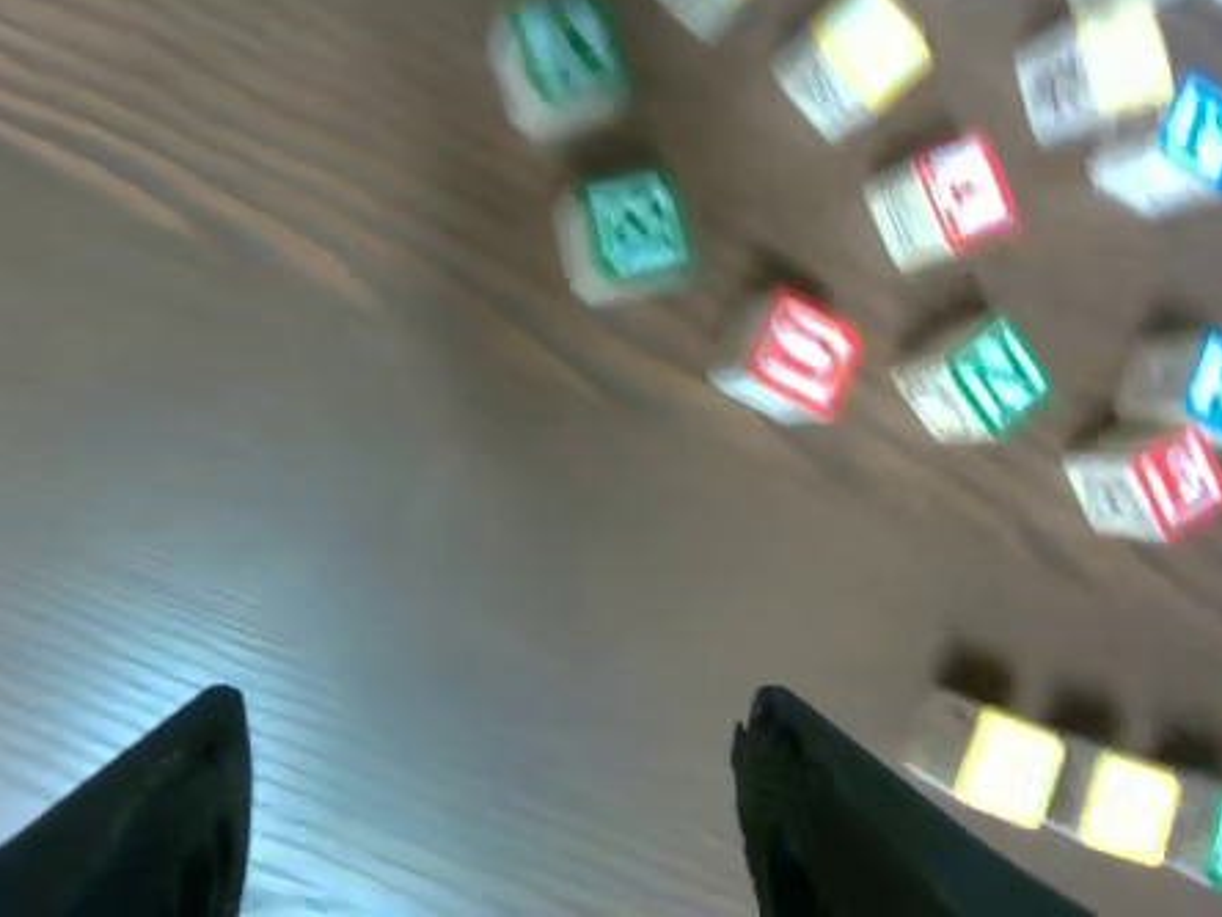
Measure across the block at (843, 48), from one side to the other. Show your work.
Physical span: about 3.6 cm
Edge pixels: (816, 17), (891, 102)
Apparent span = sqrt((891 - 816)^2 + (102 - 17)^2) = 113 px
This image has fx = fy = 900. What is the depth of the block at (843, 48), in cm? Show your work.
Depth = focal length * physical span / apparent span = 900 * 3.6 / 113 = 28.7 cm
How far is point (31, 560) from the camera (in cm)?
27.5
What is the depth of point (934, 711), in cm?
30.7
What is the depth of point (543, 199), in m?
0.30
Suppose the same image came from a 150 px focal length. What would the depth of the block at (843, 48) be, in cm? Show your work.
Depth = focal length * physical span / apparent span = 150 * 3.6 / 113 = 4.8 cm
